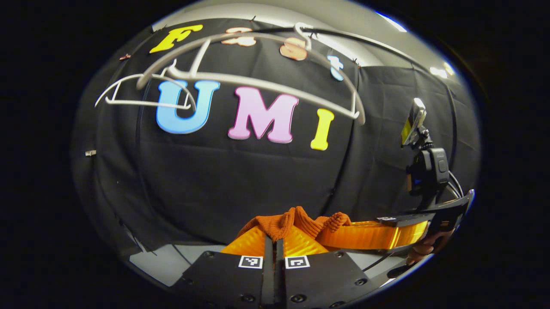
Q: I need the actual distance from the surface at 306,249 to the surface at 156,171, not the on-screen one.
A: roughly 582 mm
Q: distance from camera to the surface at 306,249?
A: roughly 84 mm
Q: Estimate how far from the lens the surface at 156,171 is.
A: roughly 395 mm
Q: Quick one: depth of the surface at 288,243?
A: roughly 93 mm
